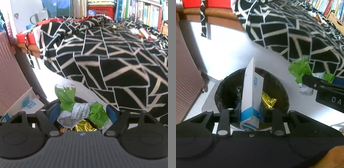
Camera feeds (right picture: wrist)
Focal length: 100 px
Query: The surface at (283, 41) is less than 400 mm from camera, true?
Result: yes
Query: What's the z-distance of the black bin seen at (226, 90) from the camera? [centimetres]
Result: 42.2 cm
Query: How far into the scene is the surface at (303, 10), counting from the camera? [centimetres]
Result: 42.7 cm
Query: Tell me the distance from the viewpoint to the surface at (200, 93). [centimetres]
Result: 70.5 cm
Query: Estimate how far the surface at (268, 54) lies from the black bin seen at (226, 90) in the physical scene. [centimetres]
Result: 24.4 cm
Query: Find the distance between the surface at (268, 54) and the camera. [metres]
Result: 0.366 m
